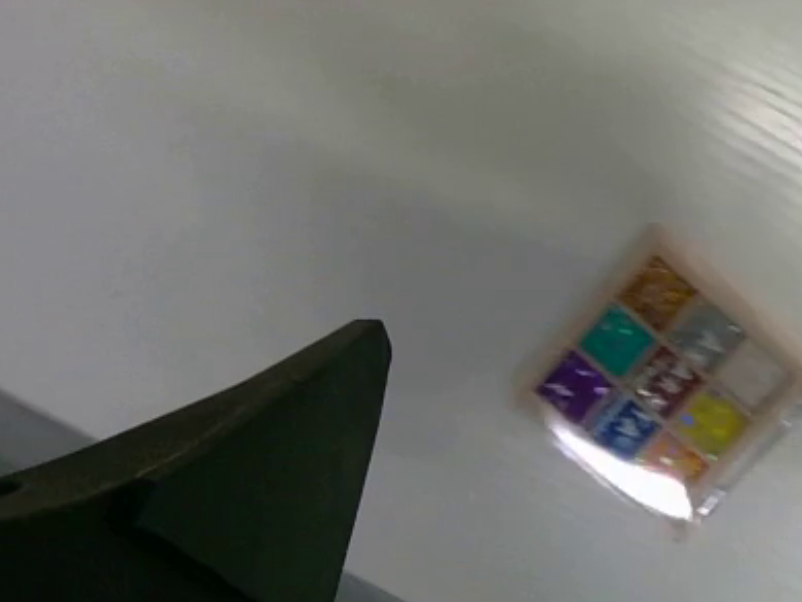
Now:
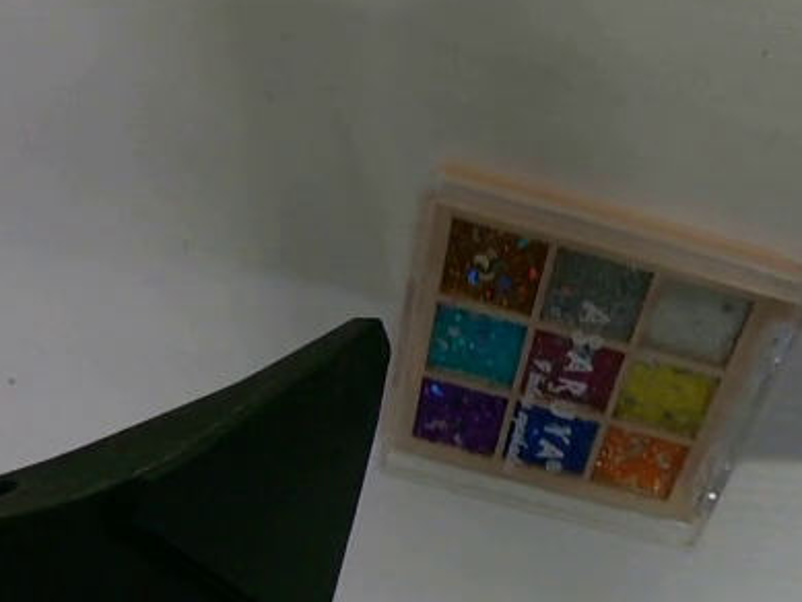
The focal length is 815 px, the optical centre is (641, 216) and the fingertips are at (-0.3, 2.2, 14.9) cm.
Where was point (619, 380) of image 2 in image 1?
[691, 399]
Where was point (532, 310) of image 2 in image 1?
[664, 331]
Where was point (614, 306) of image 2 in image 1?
[713, 348]
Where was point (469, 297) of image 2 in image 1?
[631, 307]
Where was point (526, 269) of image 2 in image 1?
[678, 303]
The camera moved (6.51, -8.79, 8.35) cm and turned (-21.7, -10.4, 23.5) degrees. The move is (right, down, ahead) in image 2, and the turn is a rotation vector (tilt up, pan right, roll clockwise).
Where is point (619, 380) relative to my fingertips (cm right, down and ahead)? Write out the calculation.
Same point in image 1: (691, 399)
Lens distortion: small
Corrected for the turn = (691, 399) rotated by (21.7, 10.4, -23.5) degrees = (847, 27)
Shift in y = 27 − 380 = -353 px
Pixels from centre = 27 − 216 = -189 px
Depth = (focal length × move down − pixels from centre × move ahead) ÷ shift = (815 × (-8.79) − (-189) × 8.35) ÷ (-353) = (-7163.85 − (-1578.15)) ÷ (-353) = -5585.7 ÷ (-353) = 15.8 cm
Right of the camera = (x − centre x) × depth ÷ focal length = (619 − 641) × 15.8 ÷ 815 = -0.4 cm
Down from the camera = (y − centre y) × depth ÷ focal length = (380 − 216) × 15.8 ÷ 815 = 3.2 cm
From the fingertips = (right, down, depth) − fingertips = (-0.4, 3.2, 15.8) − (-0.3, 2.2, 14.9) = (-0.1, 1.0, 0.9) cm
Is that point where the fingertips would close? maybe
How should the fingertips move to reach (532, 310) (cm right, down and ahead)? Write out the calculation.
Same point in image 1: (664, 331)
Lens distortion: small
Corrected for the turn = (664, 331) rotated by (21.7, 10.4, -23.5) degrees = (795, -27)
Shift in y = -27 − 310 = -337 px
Pixels from centre = -27 − 216 = -243 px
Depth = (focal length × move down − pixels from centre × move ahead) ÷ shift = (815 × (-8.79) − (-243) × 8.35) ÷ (-337) = (-7163.85 − (-2029.05)) ÷ (-337) = -5134.8 ÷ (-337) = 15.2 cm
Right of the camera = (x − centre x) × depth ÷ focal length = (532 − 641) × 15.2 ÷ 815 = -2.0 cm
Down from the camera = (y − centre y) × depth ÷ focal length = (310 − 216) × 15.2 ÷ 815 = 1.8 cm
From the fingertips = (right, down, depth) − fingertips = (-2.0, 1.8, 15.2) − (-0.3, 2.2, 14.9) = (-1.7, -0.4, 0.3) cm
Is that point where the fingertips would close? maybe
